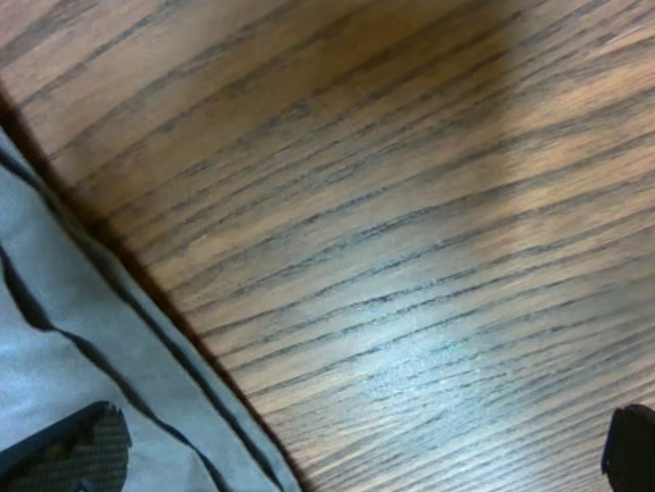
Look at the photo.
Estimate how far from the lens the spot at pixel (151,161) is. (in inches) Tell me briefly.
Maybe 4.3 inches.
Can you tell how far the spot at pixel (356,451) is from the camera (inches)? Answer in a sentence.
I'd say 5.8 inches.
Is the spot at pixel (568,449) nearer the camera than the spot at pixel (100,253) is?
no
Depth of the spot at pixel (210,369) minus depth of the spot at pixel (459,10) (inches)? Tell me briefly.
Just about 1.6 inches.
